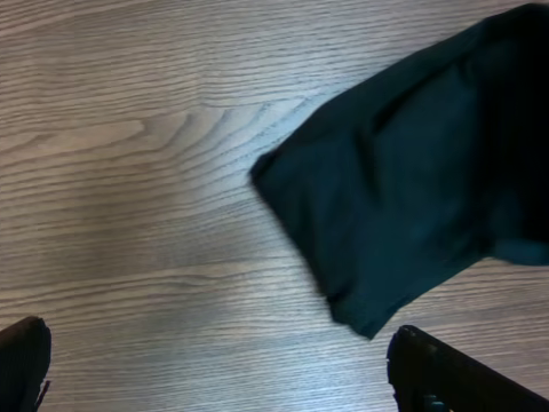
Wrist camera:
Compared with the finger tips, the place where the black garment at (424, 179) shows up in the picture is higher.
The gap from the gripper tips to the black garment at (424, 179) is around 271mm.
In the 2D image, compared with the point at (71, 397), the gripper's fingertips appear higher.
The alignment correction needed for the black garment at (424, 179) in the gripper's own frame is 165mm to the right and 40mm down.
